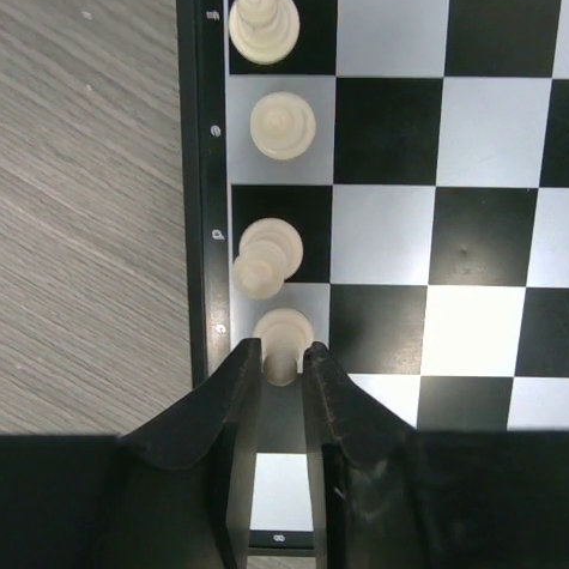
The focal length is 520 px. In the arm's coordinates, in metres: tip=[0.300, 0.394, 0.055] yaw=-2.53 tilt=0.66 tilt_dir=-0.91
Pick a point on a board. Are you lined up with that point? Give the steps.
Board: at (537, 197)
Going straight down, the gripper lands at: (280, 338)
Gap right in the image ≈ 0.078 m
Gap up in the image ≈ 0.044 m
Image right, in the arm's axes = (cos(yaw), sin(yaw)) = (cos(-2.53), sin(-2.53)) = (-0.819, -0.574)
Image up, in the arm's axes = (-sin(yaw), cos(yaw)) = (0.574, -0.819)
Move = gap right · image right + gap up · image up = 0.078 · (-0.819, -0.574) + 0.044 · (0.574, -0.819) = (-0.039, -0.081) m
Goal = tip + move = (0.300, 0.394) + (-0.039, -0.081) = (0.261, 0.313) m
Length of the move = √((-0.039)² + (-0.081)²) = 0.090 m
Lined up (within 0.02 m)? 0.090 ≥ 0.02, so no
